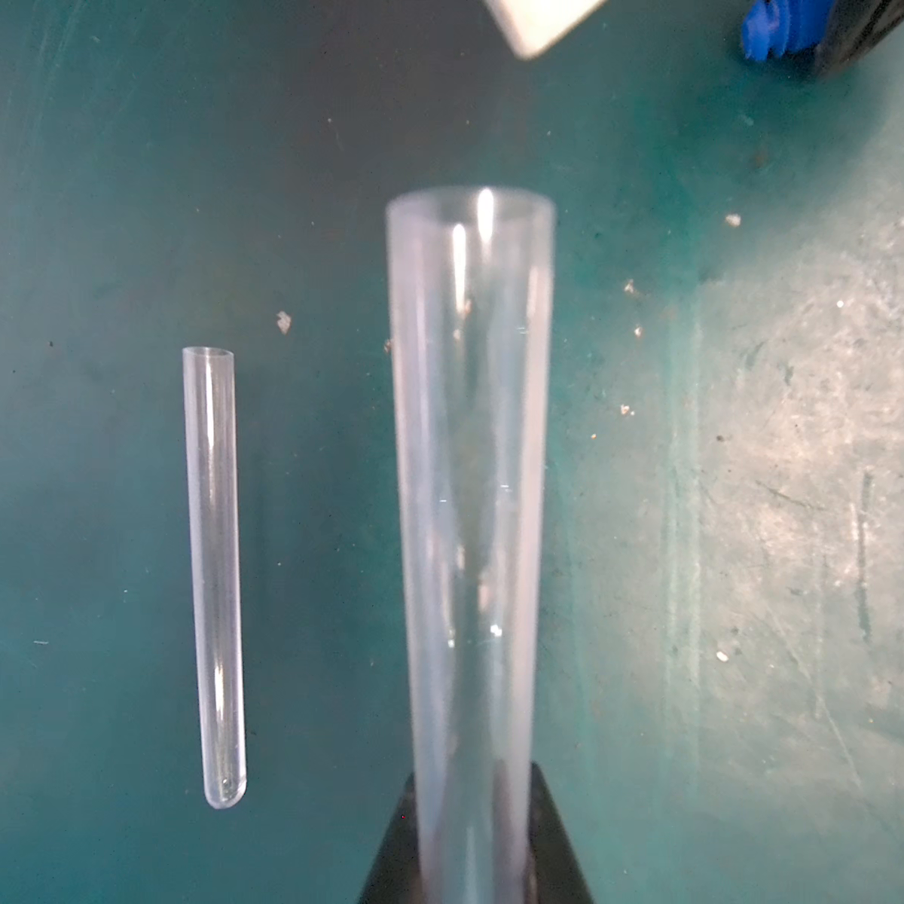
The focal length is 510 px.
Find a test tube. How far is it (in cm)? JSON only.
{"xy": [209, 381], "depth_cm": 17.4}
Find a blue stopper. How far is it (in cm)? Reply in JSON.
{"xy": [781, 29], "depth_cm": 12.7}
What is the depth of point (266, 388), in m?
0.172
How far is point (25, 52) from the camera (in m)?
0.179
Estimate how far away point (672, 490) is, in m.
0.149
